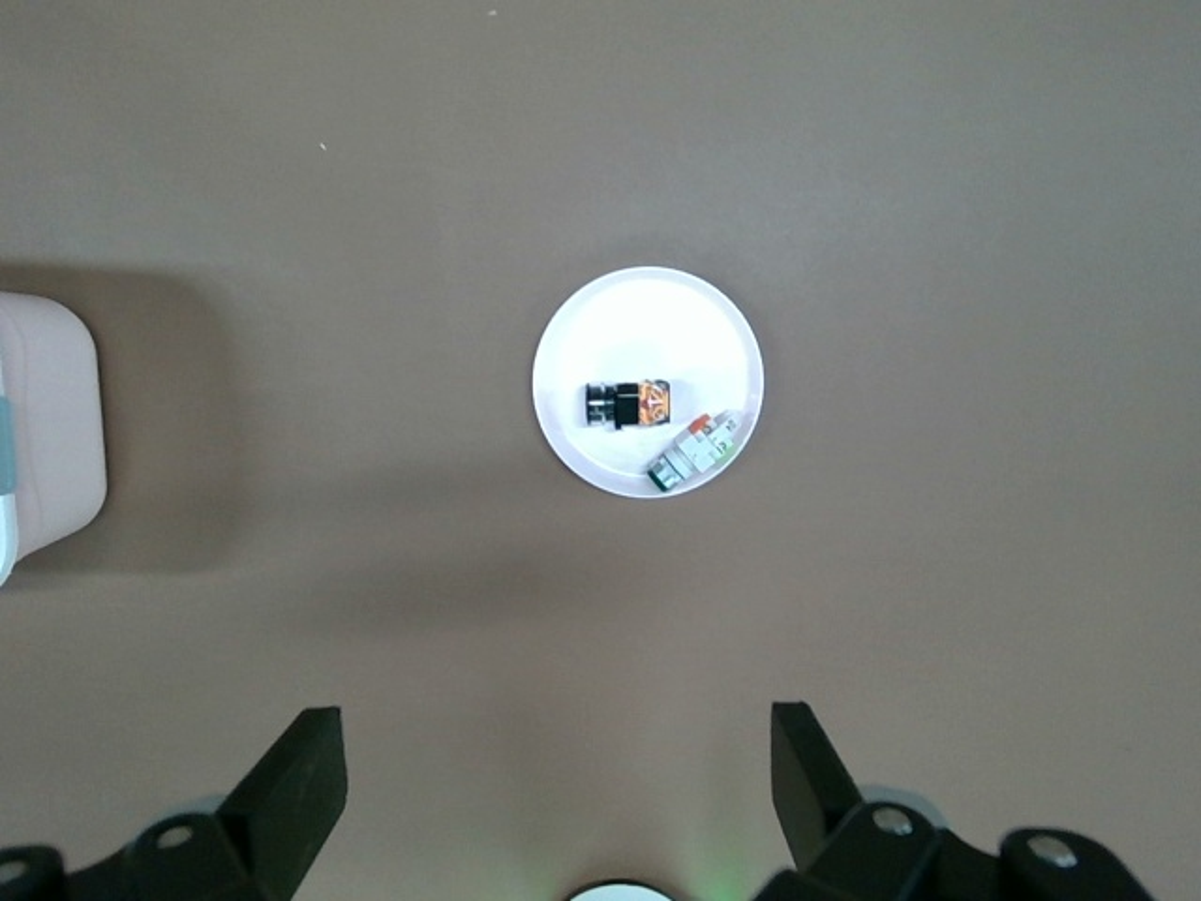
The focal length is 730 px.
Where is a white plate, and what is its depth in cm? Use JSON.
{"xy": [640, 323], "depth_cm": 58.7}
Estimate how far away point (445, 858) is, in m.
0.670
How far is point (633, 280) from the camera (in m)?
0.577
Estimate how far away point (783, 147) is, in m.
0.564
